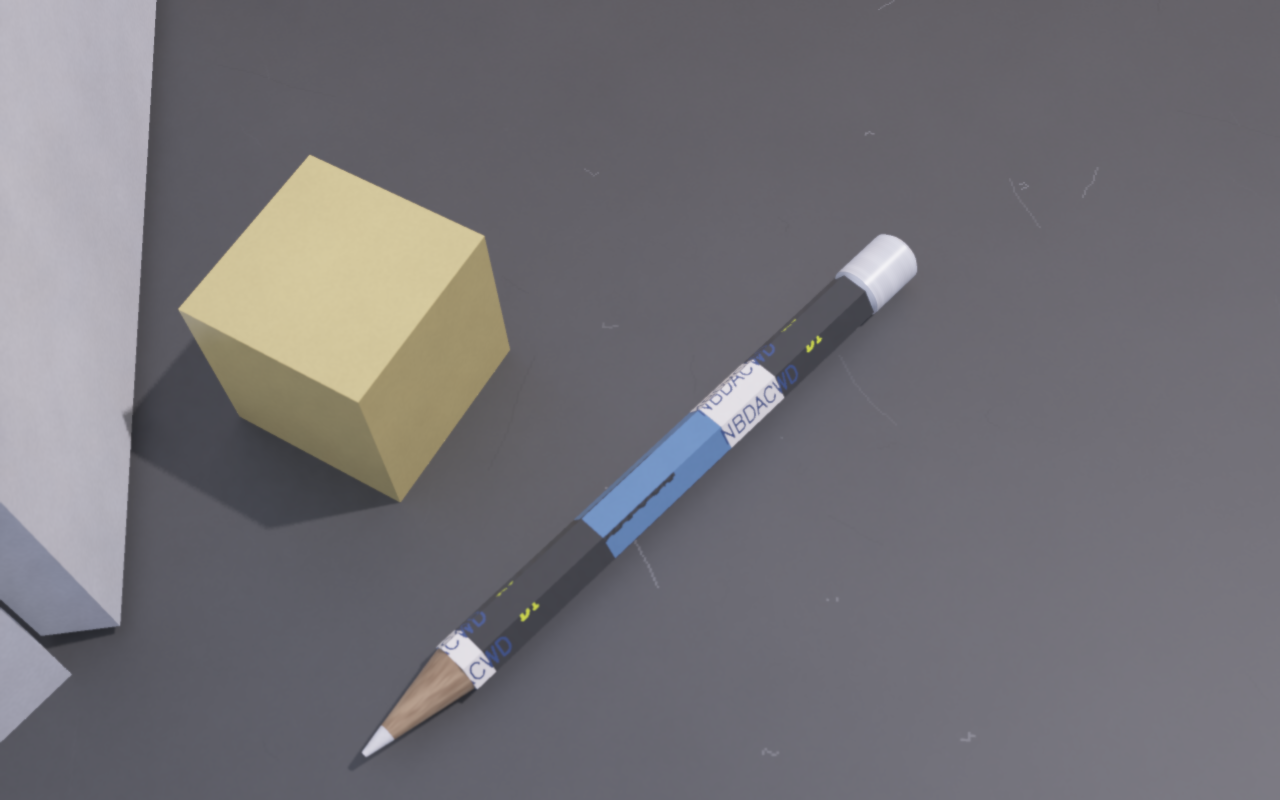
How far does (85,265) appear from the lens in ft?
0.883

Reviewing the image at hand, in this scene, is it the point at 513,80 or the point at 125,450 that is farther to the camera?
the point at 513,80

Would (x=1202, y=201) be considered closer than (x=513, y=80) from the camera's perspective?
Yes

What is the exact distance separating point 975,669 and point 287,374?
12.8cm

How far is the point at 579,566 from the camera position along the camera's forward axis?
259mm

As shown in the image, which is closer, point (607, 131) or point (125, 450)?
point (125, 450)

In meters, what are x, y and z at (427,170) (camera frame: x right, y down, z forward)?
(-0.045, -0.049, 0.315)

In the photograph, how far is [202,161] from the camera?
319 mm

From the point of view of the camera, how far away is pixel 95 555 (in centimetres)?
25.6

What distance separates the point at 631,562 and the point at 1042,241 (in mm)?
108

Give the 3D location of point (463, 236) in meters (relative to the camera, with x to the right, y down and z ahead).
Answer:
(-0.031, -0.029, 0.259)

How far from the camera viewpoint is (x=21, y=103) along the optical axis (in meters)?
0.247

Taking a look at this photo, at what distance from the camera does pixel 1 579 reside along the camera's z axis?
242 mm

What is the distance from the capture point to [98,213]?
28.0cm

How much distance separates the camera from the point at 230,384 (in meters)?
0.273

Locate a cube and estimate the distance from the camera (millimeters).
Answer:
(352,325), 251 millimeters

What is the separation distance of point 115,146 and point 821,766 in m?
0.181

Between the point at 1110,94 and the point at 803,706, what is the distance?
0.152 meters
